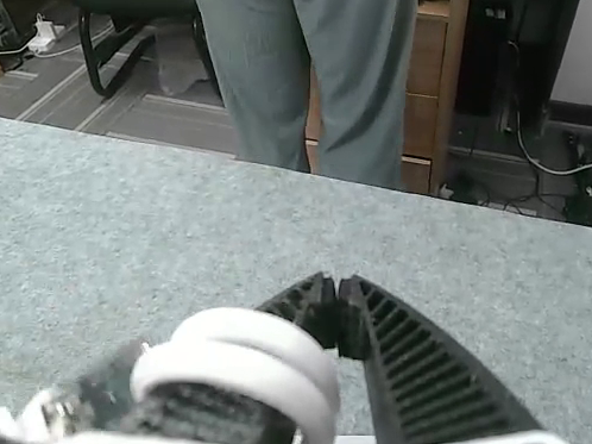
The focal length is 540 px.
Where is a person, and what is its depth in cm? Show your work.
Location: (304, 36)
Endpoints: (211, 52), (410, 52)
Span in the image = 410 - 211 = 199 px
Physical span ≈ 33.0 cm
Distance = focal length · physical span / span in the image = 540 · 33.0 / 199 = 89.5 cm
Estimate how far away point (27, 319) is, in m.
0.463
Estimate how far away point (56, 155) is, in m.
0.606
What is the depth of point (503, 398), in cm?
9.2
